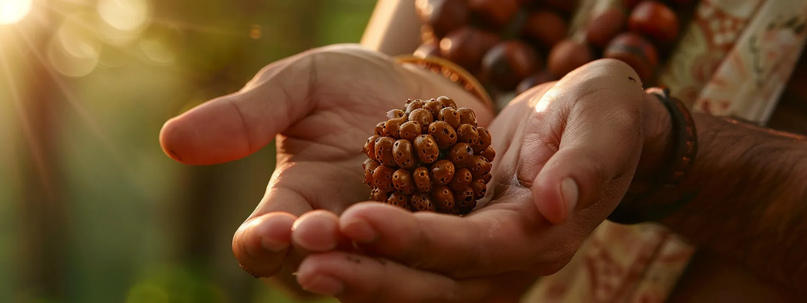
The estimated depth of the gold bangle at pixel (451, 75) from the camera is 40.8 cm.
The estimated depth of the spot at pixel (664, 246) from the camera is 36.5 cm.
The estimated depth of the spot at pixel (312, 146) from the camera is 30.3 cm.
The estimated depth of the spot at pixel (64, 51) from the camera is 58.1 cm.
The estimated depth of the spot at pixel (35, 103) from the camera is 56.9 cm.
